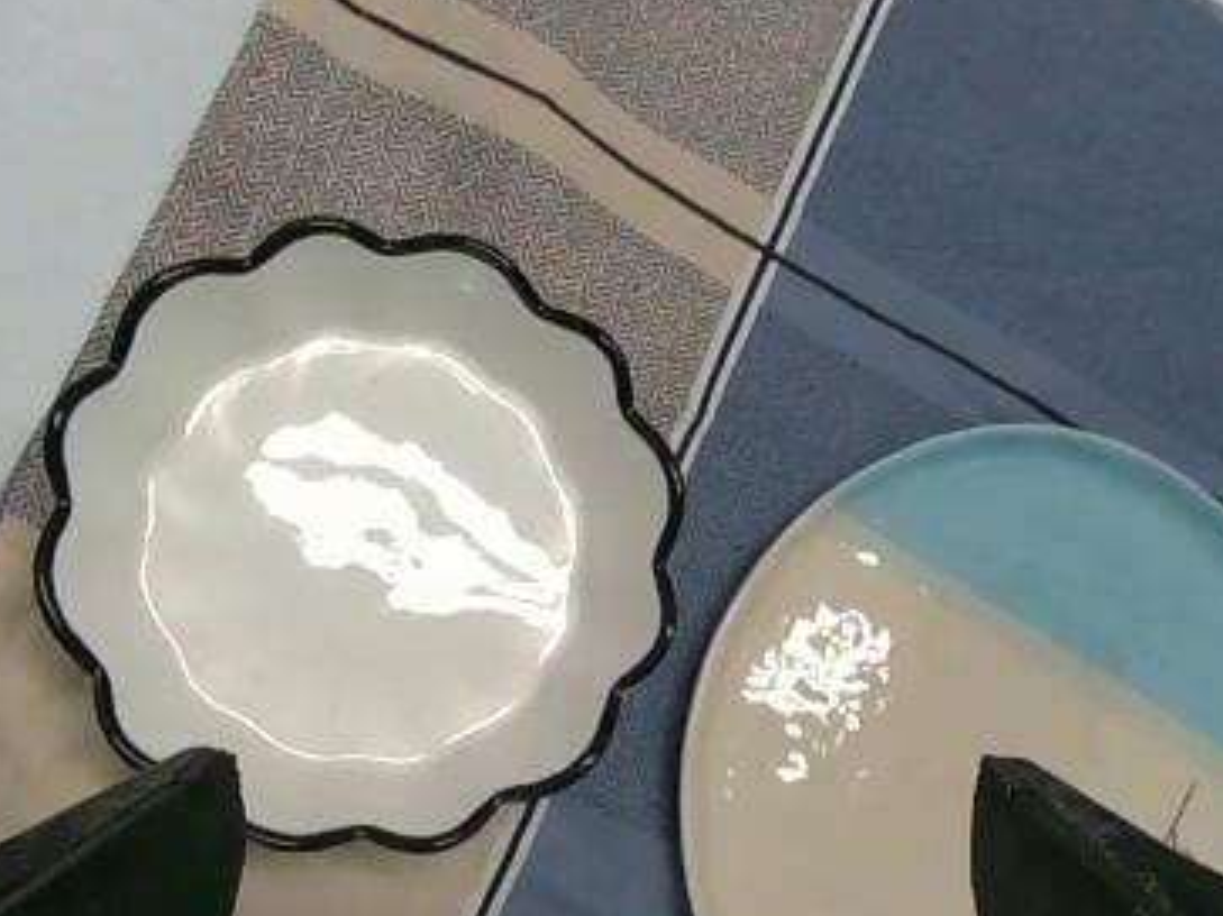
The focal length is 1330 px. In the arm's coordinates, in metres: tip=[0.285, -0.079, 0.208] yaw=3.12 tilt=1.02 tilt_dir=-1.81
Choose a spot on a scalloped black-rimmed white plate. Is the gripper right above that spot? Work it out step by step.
Scalloped black-rimmed white plate: at (365, 530)
Where the gripper would land: (394, 774)
Gap right in the image ≈ -0.008 m
Gap up in the image ≈ 0.060 m
Image right, in the arm's axes = (cos(yaw), sin(yaw)) = (cos(3.12), sin(3.12)) = (-1.000, 0.022)
Image up, in the arm's axes = (-sin(yaw), cos(yaw)) = (-0.022, -1.000)
Move = gap right * image right + gap up * image up = -0.008 * (-1.000, 0.022) + 0.060 * (-0.022, -1.000) = (0.007, -0.060) m
Target = tip + move = (0.285, -0.079) + (0.007, -0.060) = (0.292, -0.139) m
Distance to move = sqrt(0.007^2 + (-0.060)^2) = 0.060 m
Lined up (within 0.02 m)? 0.060 >= 0.02, so no
